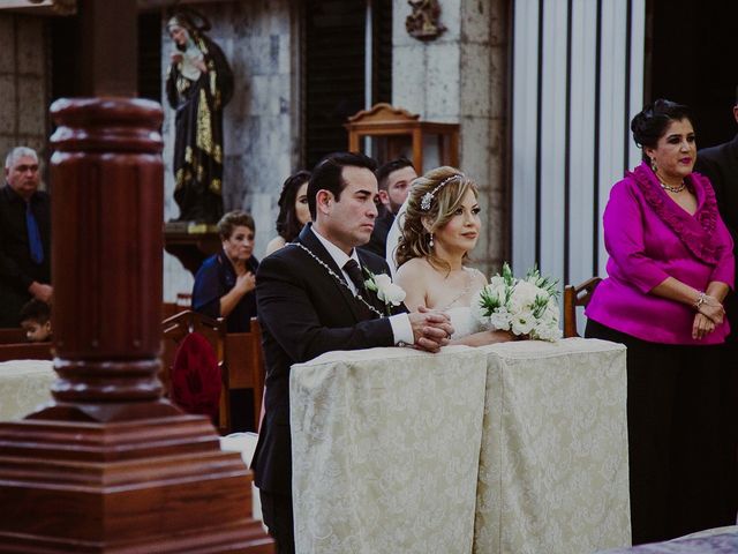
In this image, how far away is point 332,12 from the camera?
725 inches

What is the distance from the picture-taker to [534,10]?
15.6 meters

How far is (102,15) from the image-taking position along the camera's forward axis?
3.82m

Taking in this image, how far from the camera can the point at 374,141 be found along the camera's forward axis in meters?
16.4

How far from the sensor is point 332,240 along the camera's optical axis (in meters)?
6.91

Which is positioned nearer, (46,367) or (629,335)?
(46,367)

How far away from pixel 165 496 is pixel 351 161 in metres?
3.46

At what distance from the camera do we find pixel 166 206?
1946 centimetres

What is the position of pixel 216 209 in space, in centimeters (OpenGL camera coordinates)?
(-121, 53, -1834)

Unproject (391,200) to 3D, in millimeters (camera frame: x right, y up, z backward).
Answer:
(113, 384, -11600)

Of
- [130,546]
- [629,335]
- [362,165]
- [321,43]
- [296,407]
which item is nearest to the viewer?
[130,546]

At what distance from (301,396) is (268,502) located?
64 cm

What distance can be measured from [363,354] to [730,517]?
12.1ft

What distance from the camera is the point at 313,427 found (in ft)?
19.6

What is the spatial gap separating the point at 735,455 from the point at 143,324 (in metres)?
5.84

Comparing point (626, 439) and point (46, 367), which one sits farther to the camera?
point (626, 439)

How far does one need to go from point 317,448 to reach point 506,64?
10162mm

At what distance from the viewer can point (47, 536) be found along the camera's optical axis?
145 inches

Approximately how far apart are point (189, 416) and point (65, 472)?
32 cm

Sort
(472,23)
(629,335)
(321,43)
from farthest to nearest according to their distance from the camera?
(321,43)
(472,23)
(629,335)

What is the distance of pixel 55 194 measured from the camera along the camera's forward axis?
3.82 metres

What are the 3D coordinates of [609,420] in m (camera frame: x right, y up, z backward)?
(0.74, -0.44, -7.14)

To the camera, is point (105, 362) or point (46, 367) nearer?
point (105, 362)
